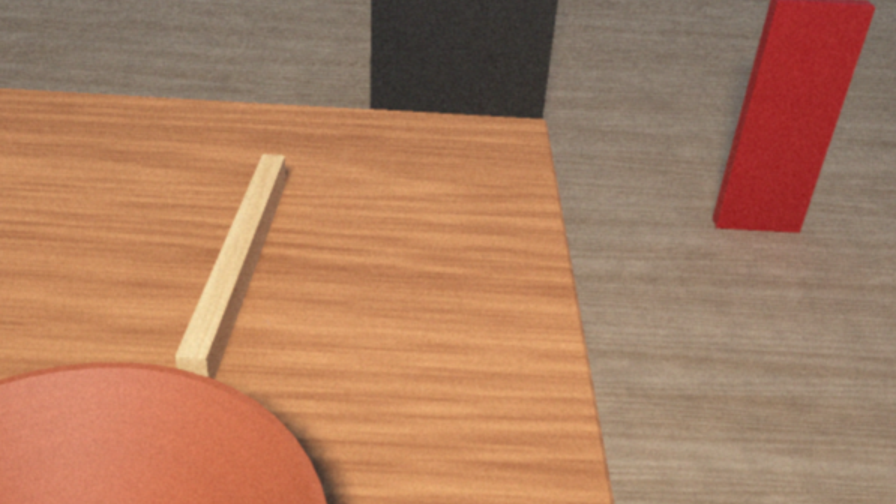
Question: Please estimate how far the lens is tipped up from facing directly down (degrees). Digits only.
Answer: 53

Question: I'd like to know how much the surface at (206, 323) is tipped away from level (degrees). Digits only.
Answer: 0

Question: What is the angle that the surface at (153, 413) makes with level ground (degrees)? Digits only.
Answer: 50

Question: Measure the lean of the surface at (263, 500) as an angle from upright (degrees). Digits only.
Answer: 40

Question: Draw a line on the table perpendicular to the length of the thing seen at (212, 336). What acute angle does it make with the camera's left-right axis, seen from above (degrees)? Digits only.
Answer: 1

